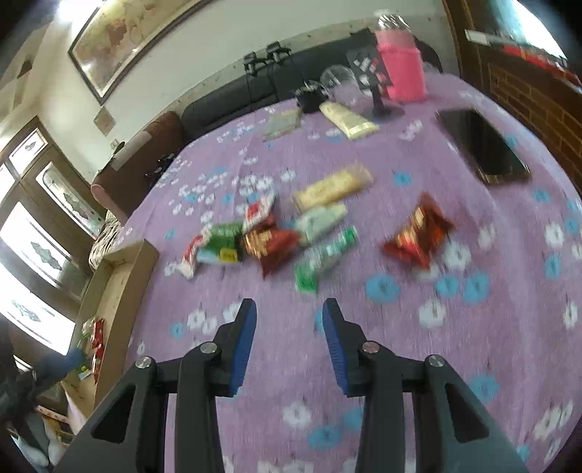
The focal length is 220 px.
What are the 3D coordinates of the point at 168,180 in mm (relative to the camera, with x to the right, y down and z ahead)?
(-330, -179, 528)

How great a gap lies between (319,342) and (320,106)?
44.6cm

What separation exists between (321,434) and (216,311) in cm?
14.8

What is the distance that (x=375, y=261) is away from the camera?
6.72 inches

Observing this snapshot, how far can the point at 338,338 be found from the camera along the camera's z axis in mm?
83

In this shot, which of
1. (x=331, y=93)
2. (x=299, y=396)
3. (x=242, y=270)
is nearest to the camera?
(x=299, y=396)

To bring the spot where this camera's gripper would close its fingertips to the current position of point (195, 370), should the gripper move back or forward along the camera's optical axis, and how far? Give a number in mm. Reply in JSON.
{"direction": "back", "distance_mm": 67}

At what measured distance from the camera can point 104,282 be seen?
35.3cm

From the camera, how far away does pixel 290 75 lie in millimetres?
1061

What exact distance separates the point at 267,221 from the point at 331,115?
248mm

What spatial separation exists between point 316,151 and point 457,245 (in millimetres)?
234

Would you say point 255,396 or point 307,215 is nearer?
point 255,396

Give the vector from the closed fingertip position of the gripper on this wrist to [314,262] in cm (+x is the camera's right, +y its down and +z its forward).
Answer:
(1.9, -2.4, 5.3)

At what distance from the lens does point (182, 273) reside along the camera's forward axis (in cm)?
26.5

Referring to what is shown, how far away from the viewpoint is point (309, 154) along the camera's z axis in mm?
308

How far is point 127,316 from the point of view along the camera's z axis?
239 millimetres

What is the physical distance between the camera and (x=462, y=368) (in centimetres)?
9.5

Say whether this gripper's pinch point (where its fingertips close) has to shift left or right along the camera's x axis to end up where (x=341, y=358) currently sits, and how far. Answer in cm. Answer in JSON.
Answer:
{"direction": "right", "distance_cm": 1.8}

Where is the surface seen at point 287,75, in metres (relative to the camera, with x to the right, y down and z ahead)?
(-0.014, -1.035, 1.065)

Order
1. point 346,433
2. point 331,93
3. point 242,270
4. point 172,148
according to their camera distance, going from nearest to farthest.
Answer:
point 346,433
point 242,270
point 331,93
point 172,148

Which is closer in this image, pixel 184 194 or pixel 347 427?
pixel 347 427

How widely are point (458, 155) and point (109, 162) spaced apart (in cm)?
164.7

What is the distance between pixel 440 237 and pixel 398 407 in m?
0.137

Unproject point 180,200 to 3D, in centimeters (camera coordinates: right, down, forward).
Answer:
(-21.8, -9.1, 40.2)

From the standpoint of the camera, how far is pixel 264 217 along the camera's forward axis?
8.68 inches

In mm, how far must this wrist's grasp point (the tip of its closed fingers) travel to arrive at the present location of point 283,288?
63
